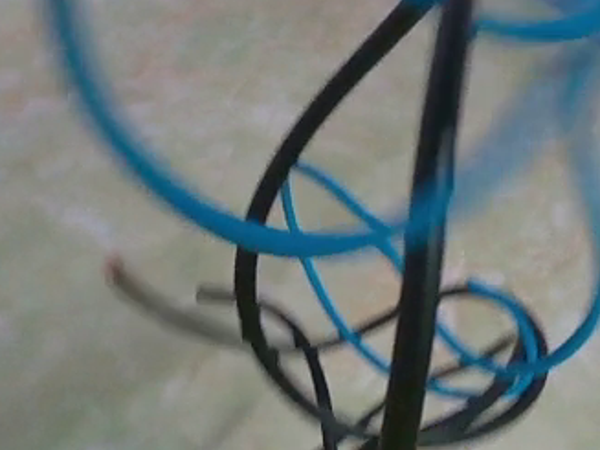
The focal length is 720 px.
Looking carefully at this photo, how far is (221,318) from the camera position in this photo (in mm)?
293

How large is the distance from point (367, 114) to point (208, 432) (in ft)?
0.672

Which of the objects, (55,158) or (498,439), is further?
(55,158)

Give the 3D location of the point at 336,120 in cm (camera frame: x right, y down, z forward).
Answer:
(2.0, -5.6, 38.8)

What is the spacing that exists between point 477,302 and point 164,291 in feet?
0.461

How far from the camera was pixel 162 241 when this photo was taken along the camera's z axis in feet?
1.020

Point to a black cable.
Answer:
[424, 245]

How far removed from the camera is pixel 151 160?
0.330 metres

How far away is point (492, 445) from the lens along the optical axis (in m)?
0.282

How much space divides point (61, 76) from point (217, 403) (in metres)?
0.181

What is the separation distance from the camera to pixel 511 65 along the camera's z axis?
0.460m

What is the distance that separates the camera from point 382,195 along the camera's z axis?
359 millimetres

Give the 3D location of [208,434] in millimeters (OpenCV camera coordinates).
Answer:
(-32, 75, 261)

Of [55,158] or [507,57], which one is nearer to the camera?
[55,158]

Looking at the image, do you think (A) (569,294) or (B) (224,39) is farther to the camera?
(B) (224,39)

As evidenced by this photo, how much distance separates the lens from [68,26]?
373mm

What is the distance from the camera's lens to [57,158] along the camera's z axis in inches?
12.87

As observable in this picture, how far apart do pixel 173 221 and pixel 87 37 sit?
0.121m
